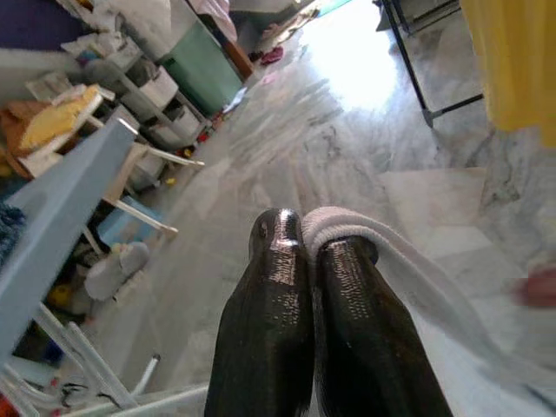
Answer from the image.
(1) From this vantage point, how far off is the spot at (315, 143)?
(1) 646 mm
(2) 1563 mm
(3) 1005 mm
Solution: 2
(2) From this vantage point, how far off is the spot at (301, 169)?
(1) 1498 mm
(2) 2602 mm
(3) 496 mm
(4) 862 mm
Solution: 1
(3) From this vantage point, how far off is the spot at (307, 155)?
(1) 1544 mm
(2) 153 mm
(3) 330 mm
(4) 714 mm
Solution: 1
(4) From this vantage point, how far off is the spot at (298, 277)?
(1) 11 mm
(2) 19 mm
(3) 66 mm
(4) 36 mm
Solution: 3
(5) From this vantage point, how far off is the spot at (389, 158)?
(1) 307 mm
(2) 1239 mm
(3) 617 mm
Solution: 2
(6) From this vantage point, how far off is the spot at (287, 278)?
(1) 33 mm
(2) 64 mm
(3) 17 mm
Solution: 2
